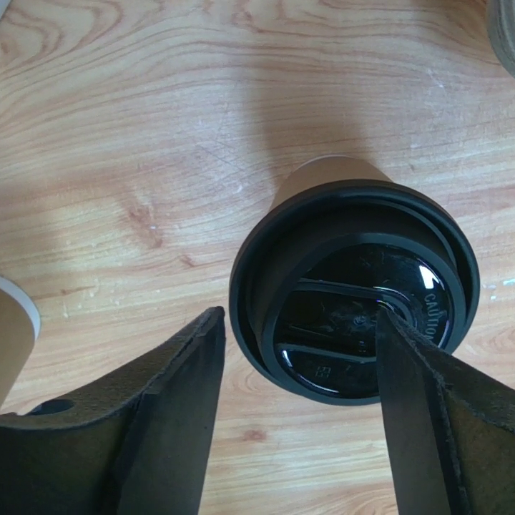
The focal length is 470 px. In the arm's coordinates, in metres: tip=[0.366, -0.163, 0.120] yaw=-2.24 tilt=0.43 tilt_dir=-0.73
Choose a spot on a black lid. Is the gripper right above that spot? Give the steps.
Black lid: at (353, 306)
Spot straight below the gripper: (299, 319)
Gap right in the picture ≈ 0.018 m
Gap up in the picture ≈ 0.005 m
Picture right, in the arm's axes = (cos(yaw), sin(yaw)) = (cos(-2.24), sin(-2.24)) = (-0.620, -0.784)
Picture up, in the arm's axes = (-sin(yaw), cos(yaw)) = (0.784, -0.620)
Move = gap right × picture right + gap up × picture up = 0.018 × (-0.620, -0.784) + 0.005 × (0.784, -0.620) = (-0.007, -0.017) m
New position = tip + move = (0.366, -0.163) + (-0.007, -0.017) = (0.359, -0.180) m
Length of the move = √((-0.007)² + (-0.017)²) = 0.018 m
Lined up (within 0.02 m)? 0.018 < 0.02, so yes
